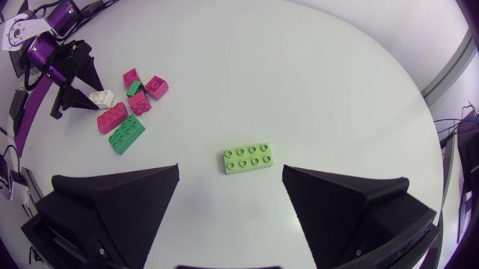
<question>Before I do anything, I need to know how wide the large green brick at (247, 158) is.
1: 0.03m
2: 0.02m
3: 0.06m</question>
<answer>1</answer>
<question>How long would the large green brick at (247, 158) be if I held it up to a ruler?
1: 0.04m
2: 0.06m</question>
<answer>2</answer>
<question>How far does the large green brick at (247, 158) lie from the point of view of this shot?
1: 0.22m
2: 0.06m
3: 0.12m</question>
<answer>1</answer>
